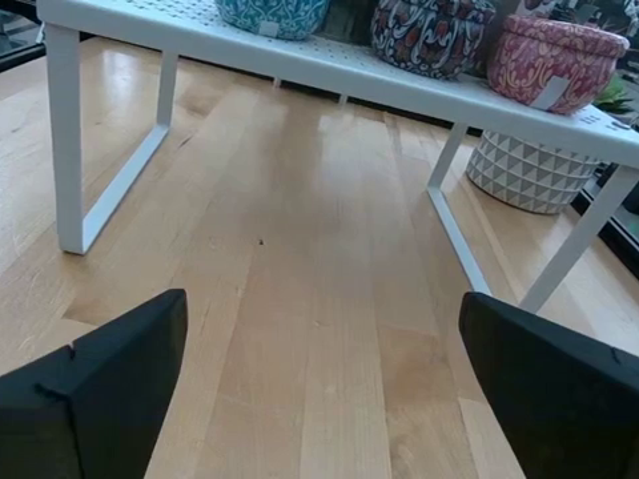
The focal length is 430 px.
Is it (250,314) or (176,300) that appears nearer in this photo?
(176,300)

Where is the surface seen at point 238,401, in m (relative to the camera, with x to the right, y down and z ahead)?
(-0.043, 0.085, 0.224)

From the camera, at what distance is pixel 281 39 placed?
0.720ft

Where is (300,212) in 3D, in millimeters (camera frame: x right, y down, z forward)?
(-18, -24, 389)

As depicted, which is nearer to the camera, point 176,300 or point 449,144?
point 176,300

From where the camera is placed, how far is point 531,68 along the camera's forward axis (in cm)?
22.6

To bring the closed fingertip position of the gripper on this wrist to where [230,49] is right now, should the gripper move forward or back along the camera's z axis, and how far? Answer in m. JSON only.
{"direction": "forward", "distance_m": 0.087}

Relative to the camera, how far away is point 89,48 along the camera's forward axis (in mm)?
585

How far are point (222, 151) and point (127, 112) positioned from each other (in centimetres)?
12.0

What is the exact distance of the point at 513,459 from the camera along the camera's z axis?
24.4cm

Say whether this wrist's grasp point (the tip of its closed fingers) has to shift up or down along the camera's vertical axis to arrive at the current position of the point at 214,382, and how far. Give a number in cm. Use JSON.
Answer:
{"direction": "down", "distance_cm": 5.8}

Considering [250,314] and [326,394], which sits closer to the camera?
[326,394]

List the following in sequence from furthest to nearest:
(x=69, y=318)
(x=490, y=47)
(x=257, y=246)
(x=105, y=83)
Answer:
(x=105, y=83) → (x=257, y=246) → (x=490, y=47) → (x=69, y=318)

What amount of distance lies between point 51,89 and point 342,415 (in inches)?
8.92

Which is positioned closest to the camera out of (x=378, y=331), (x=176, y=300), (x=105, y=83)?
(x=176, y=300)

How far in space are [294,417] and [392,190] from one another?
0.298 m

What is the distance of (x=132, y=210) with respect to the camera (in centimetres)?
32.5

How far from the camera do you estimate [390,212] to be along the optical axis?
433 millimetres

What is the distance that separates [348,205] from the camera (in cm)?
42.0

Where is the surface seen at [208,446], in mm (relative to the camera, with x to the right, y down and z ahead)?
(-53, 98, 200)

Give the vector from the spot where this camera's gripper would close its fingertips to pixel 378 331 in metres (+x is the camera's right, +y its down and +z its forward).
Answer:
(0.037, 0.044, 0.185)

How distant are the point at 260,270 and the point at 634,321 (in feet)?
1.081

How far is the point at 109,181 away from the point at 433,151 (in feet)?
1.376

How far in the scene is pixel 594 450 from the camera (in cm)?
7.0

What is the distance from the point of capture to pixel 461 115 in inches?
8.64

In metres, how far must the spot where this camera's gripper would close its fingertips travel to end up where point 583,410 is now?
0.056

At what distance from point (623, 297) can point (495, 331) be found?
0.412 metres
